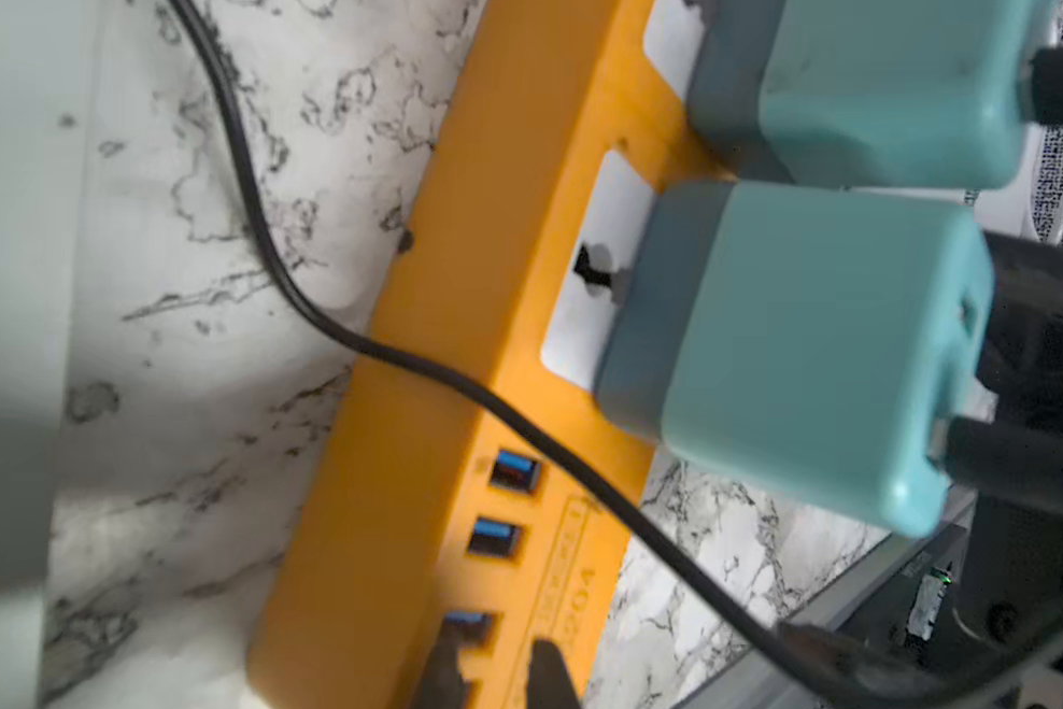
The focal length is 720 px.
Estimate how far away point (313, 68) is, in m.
0.107
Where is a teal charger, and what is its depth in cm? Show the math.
Position in the image: (791, 353)
Edges: (759, 485), (832, 191)
Apparent span = √((832 - 759)² + (485 - 191)²) = 303 px
True span ≈ 3.9 cm
Depth = focal length · true span / apparent span = 720 · 3.9 / 303 = 9.3 cm
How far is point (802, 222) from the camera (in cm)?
10.2
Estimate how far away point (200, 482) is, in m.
0.103
